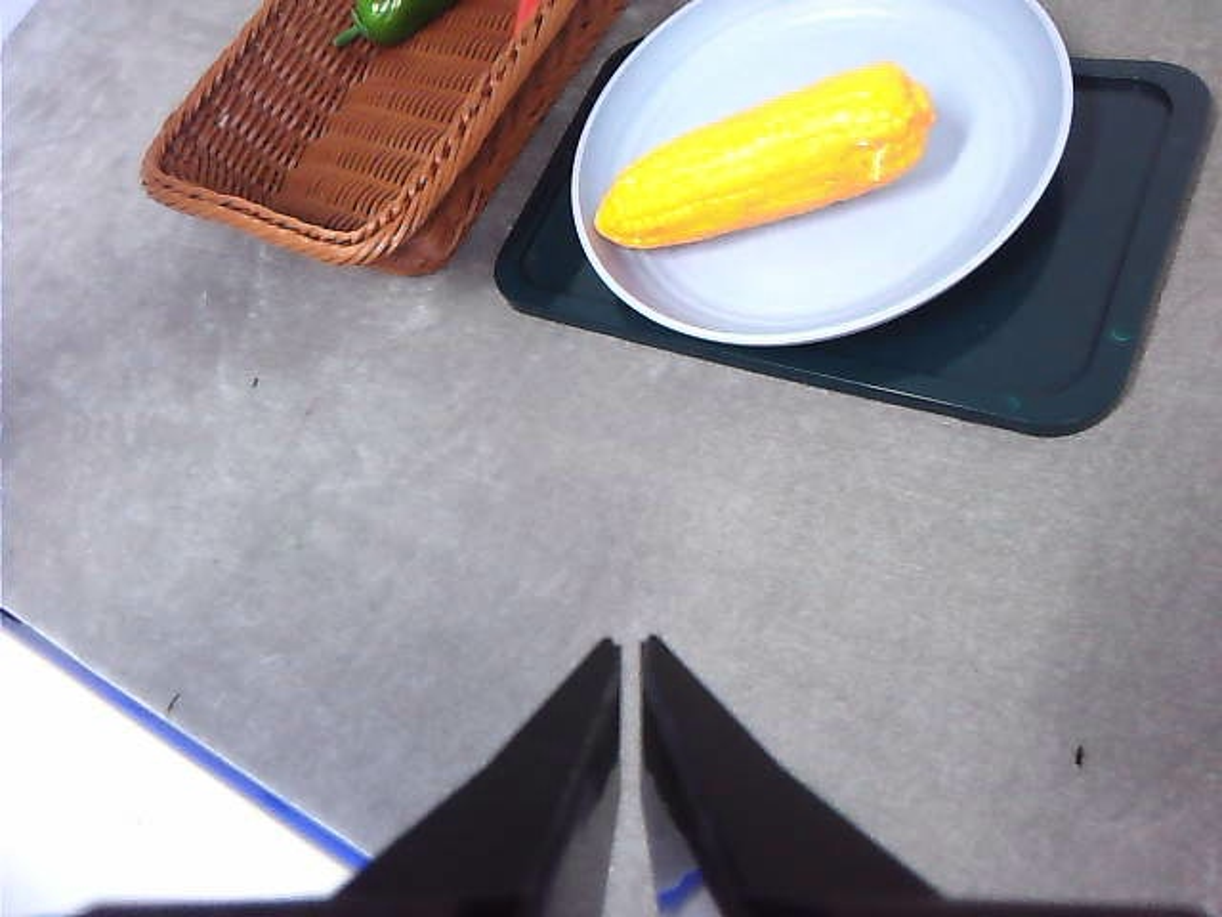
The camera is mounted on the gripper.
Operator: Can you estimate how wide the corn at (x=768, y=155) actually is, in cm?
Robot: 4.3 cm
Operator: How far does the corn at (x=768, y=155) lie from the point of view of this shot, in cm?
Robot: 32.5 cm
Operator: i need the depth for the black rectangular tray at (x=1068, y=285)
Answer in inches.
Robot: 12.2 in
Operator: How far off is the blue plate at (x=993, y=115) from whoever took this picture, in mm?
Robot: 335 mm
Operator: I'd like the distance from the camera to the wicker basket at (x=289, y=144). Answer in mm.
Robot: 512 mm
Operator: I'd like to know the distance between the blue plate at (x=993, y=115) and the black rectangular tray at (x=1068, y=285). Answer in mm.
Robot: 77 mm
